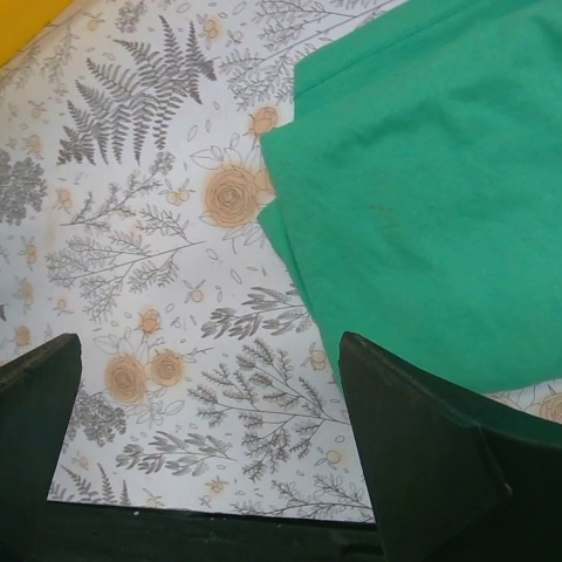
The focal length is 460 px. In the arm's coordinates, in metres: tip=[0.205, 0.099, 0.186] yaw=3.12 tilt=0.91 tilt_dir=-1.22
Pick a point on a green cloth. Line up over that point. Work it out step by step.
Green cloth: pixel (425, 223)
Where the gripper would land: (318, 305)
Offset right in the picture ≈ 0.062 m
Offset up in the picture ≈ 0.049 m
Picture right, in the arm's axes = (cos(yaw), sin(yaw)) = (cos(3.12), sin(3.12)) = (-1.000, 0.022)
Picture up, in the arm's axes = (-sin(yaw), cos(yaw)) = (-0.022, -1.000)
Move = offset right × picture right + offset up × picture up = 0.062 × (-1.000, 0.022) + 0.049 × (-0.022, -1.000) = (-0.063, -0.048) m
New position = tip + move = (0.205, 0.099) + (-0.063, -0.048) = (0.142, 0.051) m
Distance to move = √((-0.063)² + (-0.048)²) = 0.079 m
Lined up to begin with (within 0.02 m)? 0.079 ≥ 0.02, so no
